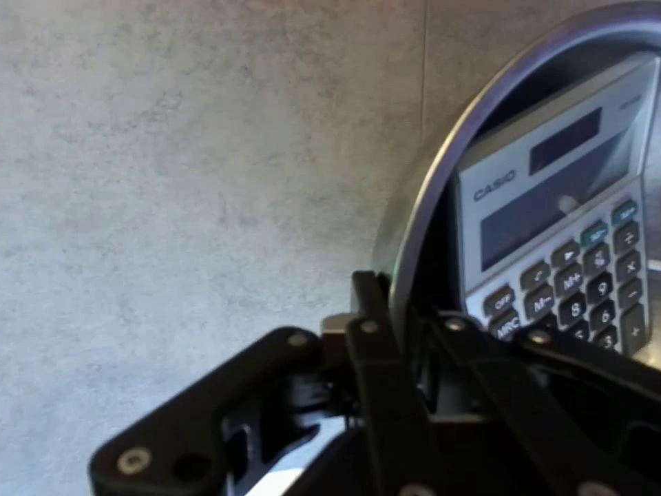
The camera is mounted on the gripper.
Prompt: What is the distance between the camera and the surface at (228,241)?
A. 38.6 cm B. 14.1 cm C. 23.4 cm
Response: C

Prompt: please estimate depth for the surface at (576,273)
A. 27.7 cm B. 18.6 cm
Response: B

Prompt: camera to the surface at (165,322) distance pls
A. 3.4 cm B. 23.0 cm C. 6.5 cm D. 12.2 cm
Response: B

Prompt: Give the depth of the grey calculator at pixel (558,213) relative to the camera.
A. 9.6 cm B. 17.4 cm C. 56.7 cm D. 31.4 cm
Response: B

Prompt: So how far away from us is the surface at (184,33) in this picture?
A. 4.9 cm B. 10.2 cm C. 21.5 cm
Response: C

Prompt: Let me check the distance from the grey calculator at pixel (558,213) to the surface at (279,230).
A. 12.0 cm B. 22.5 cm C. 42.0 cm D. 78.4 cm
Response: A

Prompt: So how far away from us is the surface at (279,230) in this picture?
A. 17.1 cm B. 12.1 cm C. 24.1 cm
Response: C

